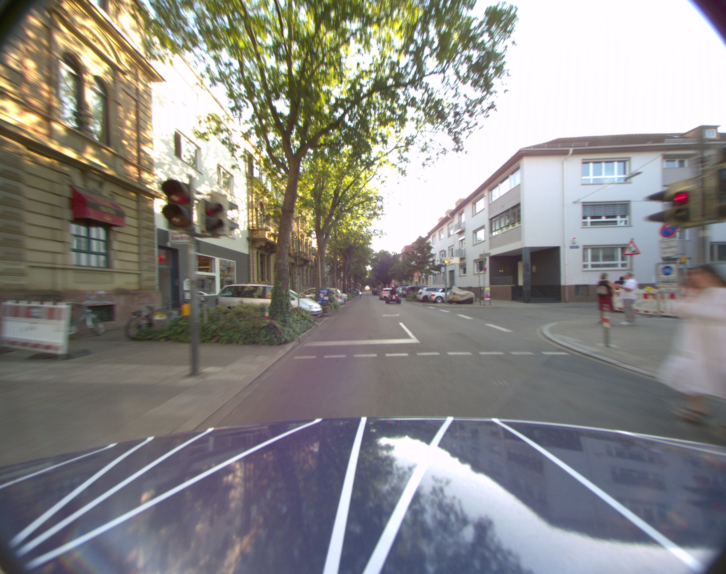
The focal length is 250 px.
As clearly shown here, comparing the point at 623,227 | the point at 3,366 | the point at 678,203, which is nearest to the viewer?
the point at 678,203

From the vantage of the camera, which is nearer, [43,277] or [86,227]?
[43,277]

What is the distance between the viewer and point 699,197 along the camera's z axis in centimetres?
404

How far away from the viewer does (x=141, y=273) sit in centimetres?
951

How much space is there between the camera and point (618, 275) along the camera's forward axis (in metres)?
17.9

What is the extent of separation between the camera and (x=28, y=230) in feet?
21.1

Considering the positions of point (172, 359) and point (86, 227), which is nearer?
point (172, 359)

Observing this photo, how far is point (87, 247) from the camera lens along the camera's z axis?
783cm

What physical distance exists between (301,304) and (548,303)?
17.7 metres

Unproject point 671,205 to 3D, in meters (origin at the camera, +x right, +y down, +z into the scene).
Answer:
(5.11, -1.40, 4.24)

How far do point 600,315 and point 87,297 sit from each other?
16104mm

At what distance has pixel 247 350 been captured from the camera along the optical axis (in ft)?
21.4

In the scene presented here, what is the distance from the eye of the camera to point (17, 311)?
17.8ft

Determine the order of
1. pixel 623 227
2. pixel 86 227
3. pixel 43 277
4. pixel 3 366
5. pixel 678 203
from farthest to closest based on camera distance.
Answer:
1. pixel 623 227
2. pixel 86 227
3. pixel 43 277
4. pixel 3 366
5. pixel 678 203

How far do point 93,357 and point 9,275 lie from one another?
279 cm

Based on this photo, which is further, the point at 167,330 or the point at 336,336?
the point at 336,336

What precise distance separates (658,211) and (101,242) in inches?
560

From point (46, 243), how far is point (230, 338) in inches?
217

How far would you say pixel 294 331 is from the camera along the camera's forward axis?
788cm

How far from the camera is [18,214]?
20.3 ft

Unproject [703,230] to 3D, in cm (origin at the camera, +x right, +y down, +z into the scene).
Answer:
(533, -93, 401)

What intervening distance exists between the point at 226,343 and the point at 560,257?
2138 centimetres

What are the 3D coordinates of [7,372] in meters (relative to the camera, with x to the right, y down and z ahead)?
(-6.66, 1.54, 4.75)
